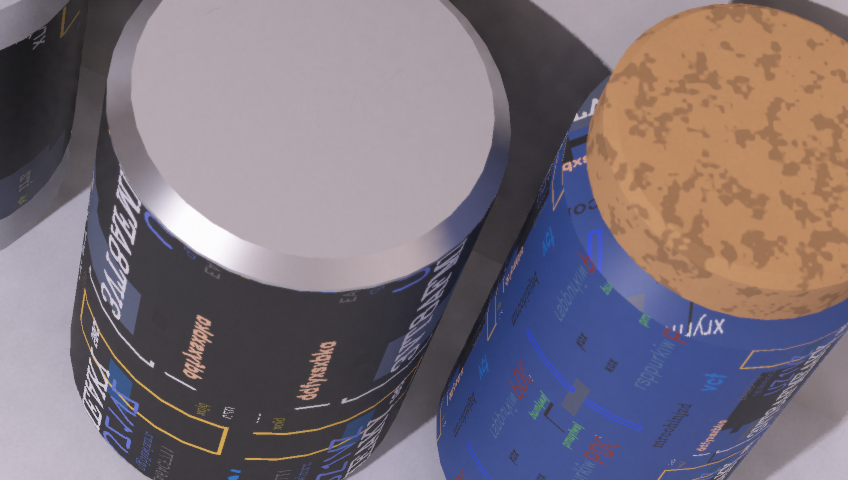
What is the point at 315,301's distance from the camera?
0.406m

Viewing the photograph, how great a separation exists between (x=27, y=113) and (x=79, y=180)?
0.193 ft

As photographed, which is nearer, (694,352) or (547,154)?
(694,352)

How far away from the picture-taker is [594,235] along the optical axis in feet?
1.318

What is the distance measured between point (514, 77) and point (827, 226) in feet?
0.338

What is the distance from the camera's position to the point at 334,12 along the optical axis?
42.5 cm

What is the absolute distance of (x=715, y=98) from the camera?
1.307 ft

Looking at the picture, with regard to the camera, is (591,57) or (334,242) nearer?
(334,242)

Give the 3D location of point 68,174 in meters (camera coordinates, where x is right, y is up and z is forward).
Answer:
(-0.080, 0.015, 0.524)

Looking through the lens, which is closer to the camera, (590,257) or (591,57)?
(590,257)

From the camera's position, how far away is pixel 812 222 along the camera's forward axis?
0.390m

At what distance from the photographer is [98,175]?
42.8cm

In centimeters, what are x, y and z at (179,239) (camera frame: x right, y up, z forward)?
(-4.2, 0.0, 40.2)

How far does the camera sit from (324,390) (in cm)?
44.2

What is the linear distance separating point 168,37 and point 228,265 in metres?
0.045

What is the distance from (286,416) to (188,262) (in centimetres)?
5.5

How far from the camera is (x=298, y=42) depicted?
16.56 inches
